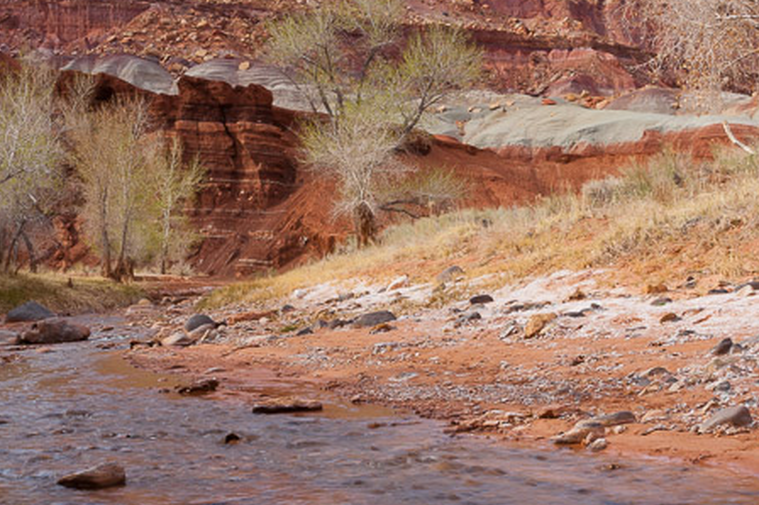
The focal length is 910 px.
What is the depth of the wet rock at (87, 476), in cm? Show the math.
Edge pixels: (57, 482), (125, 472)
Actual span: about 37.0 cm
Apparent span = sqrt((125 - 57)^2 + (482 - 472)^2) = 69 px
Distance from the camera = focal length * actual span / apparent span = 910 * 37.0 / 69 = 488.0 cm
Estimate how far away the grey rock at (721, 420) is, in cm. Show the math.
Edge pixels: (697, 429), (752, 420)
Actual span: about 31.9 cm
Apparent span = sqrt((752 - 697)^2 + (429 - 420)^2) = 56 px
Distance from the camera = focal length * actual span / apparent span = 910 * 31.9 / 56 = 518.4 cm
